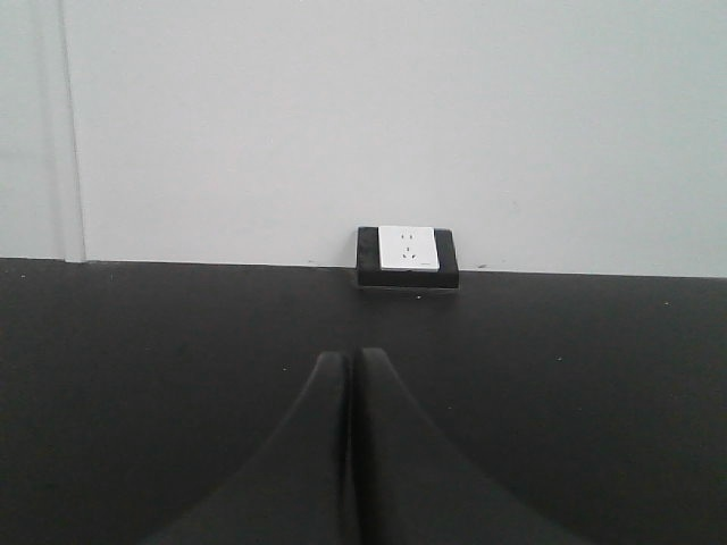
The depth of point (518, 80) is 81.4 centimeters.
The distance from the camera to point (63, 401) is 49.6 centimeters.
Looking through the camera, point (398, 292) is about 78.8 centimeters away.
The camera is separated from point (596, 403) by 52.3 centimeters.
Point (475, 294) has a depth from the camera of 79.0 centimeters.
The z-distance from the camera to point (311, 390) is 9.8 centimeters.
